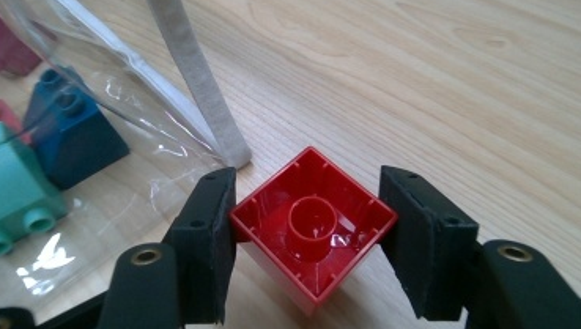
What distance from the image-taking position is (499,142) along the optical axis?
0.156m

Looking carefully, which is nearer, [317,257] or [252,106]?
[317,257]

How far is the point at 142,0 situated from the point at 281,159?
0.157 metres

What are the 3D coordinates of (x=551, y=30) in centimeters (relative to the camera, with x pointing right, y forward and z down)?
(14.8, 19.9, -7.6)

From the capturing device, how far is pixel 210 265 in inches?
2.68

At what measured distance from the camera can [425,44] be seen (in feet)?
0.632

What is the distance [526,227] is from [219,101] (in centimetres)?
12.7

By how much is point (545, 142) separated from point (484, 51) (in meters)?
0.062

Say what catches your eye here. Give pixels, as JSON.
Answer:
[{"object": "red brick", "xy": [310, 232]}]

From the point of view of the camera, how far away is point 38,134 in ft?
0.422

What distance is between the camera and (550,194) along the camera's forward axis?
141 mm

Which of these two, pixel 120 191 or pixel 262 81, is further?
pixel 262 81

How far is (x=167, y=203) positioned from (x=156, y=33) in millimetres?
117

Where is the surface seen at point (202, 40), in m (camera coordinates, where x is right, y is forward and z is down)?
(-0.051, 0.197, -0.072)

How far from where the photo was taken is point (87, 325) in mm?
58

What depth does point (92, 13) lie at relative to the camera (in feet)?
0.679

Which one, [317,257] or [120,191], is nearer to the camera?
[317,257]

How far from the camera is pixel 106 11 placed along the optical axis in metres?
0.215
